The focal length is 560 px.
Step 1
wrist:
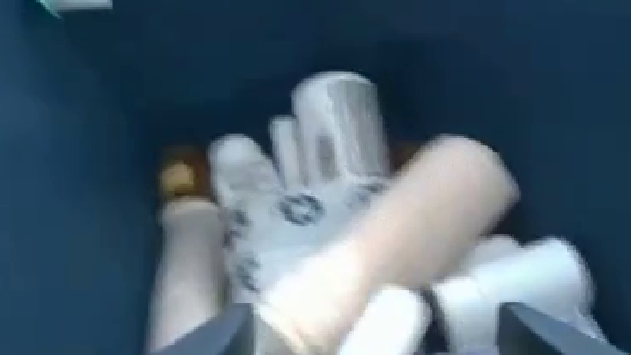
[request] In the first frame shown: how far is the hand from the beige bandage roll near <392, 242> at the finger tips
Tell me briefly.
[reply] Around 17.2cm, I'd say.
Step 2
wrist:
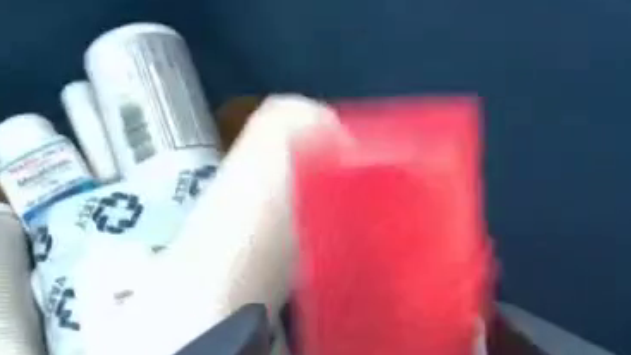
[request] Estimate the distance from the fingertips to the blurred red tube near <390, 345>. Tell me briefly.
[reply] About 1.0cm from the blurred red tube near <390, 345>.
